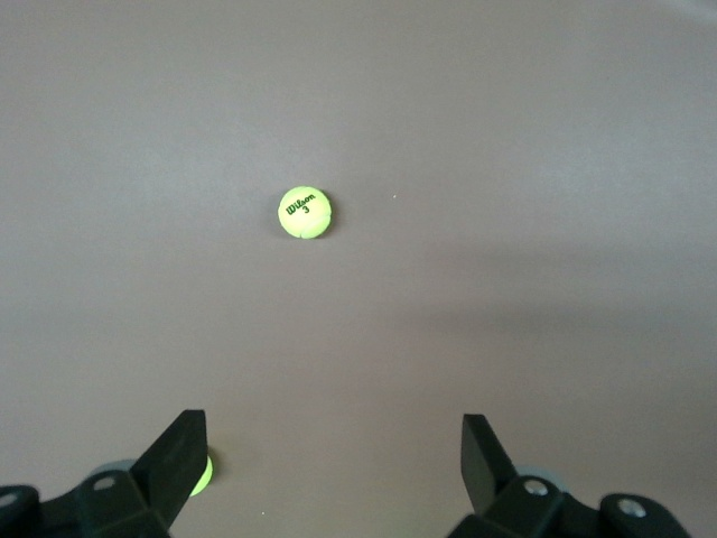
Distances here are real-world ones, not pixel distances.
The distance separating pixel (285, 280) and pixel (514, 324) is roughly 337 mm.
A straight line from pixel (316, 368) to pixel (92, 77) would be 511 mm long.
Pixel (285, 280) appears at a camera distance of 624 mm.
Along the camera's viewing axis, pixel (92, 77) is 590 mm out.
